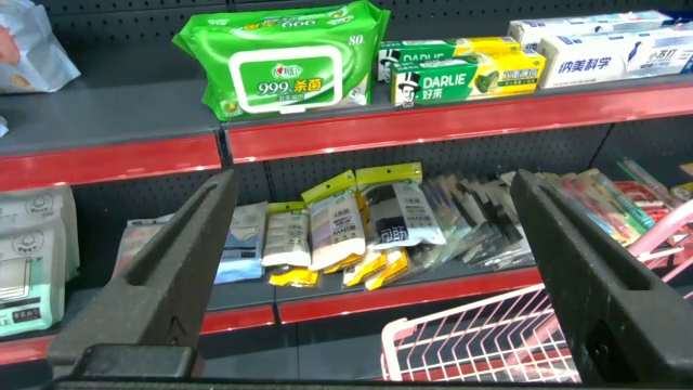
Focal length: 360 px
Please report the distance between the lens and the spot at x=600, y=82.
A: 8 inches
B: 12 inches
C: 19 inches
D: 30 inches
C
Please report the distance between the lens and the spot at x=357, y=47.
A: 15 inches
B: 21 inches
A
Please report the distance between the lens and the spot at x=249, y=346.
A: 40 inches
B: 81 inches
C: 10 inches
D: 20 inches
A
Please report the distance between the lens and the spot at x=238, y=90.
A: 15 inches
B: 8 inches
A
Please report the distance between the lens and the spot at x=34, y=141.
A: 16 inches
B: 27 inches
A
Please report the distance between the lens and the spot at x=671, y=148.
A: 76 inches
B: 41 inches
C: 252 inches
D: 138 inches
B
For this image, determine the depth of the spot at x=339, y=80.
A: 8 inches
B: 15 inches
B
